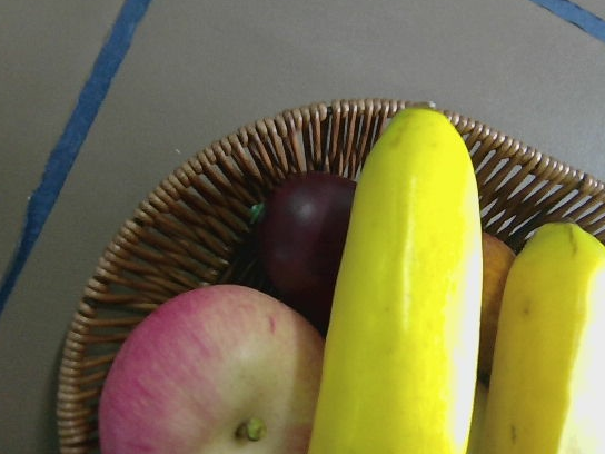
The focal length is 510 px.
Q1. In this picture, how far from the camera is the surface at (392, 407) (mm)? Answer in a sentence.
A1. The camera is 126 mm from the surface at (392, 407).

Q2. In this picture, how far from the camera is the surface at (73, 15) (mm)? Answer in a sentence.
A2. The camera is 218 mm from the surface at (73, 15).

Q3. In this picture, how far from the camera is the surface at (582, 55) (mm)? Answer in a sentence.
A3. The camera is 256 mm from the surface at (582, 55).

Q4. In this picture, how far from the camera is the surface at (169, 342) (mm)? Answer in a sentence.
A4. The camera is 153 mm from the surface at (169, 342).

Q5. In this picture, how far from the camera is the surface at (576, 408) (mm)? Answer in a sentence.
A5. The camera is 146 mm from the surface at (576, 408).

Q6. In this picture, how far from the camera is the surface at (315, 62) (mm)? Answer in a sentence.
A6. The camera is 235 mm from the surface at (315, 62).

